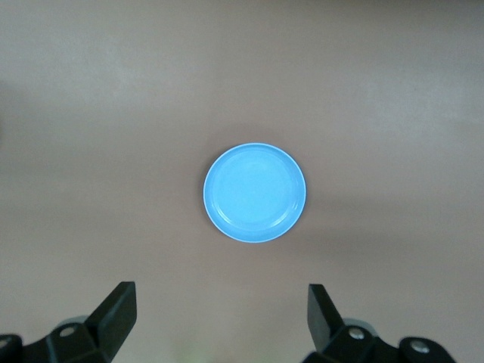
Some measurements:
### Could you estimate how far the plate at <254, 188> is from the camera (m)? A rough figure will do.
From the viewpoint of this photo, the plate at <254, 188> is 0.58 m away.

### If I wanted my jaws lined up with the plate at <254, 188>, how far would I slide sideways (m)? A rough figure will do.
In the left-right direction, the plate at <254, 188> is displaced from the claw by 0.04 m right.

